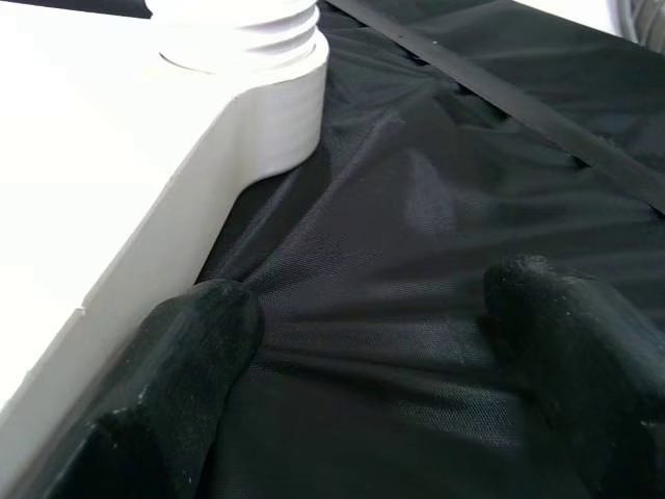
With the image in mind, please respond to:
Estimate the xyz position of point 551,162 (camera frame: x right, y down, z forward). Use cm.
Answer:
(8.9, -3.3, 17.1)

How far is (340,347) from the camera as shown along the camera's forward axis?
0.10 meters

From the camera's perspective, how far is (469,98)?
20.9cm

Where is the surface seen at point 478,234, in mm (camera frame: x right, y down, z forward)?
(42, -3, 122)

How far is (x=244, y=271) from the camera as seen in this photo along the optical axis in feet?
0.35

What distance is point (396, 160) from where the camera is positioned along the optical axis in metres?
0.15

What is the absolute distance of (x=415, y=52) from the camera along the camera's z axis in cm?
23.9

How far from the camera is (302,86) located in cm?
11.6

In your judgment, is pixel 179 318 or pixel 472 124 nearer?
pixel 179 318

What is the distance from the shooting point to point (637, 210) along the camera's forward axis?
0.15m

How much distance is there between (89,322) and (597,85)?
0.878 feet

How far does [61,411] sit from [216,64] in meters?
0.09

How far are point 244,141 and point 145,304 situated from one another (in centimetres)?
5.4

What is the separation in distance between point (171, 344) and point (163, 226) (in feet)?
0.09

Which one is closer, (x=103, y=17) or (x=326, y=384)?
(x=326, y=384)

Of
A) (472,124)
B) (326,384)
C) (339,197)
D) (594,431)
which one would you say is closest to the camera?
(594,431)

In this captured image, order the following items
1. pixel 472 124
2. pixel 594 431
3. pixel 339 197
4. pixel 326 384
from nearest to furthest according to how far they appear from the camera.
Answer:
pixel 594 431
pixel 326 384
pixel 339 197
pixel 472 124

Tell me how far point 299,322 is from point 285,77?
0.06 meters

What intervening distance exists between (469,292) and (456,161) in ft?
0.22

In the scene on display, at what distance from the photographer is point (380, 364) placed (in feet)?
0.30

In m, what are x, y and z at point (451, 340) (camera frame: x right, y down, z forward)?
(0.028, 0.023, 0.099)

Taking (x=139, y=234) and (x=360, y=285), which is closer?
(x=139, y=234)

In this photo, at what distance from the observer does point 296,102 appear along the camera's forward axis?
11.8 centimetres
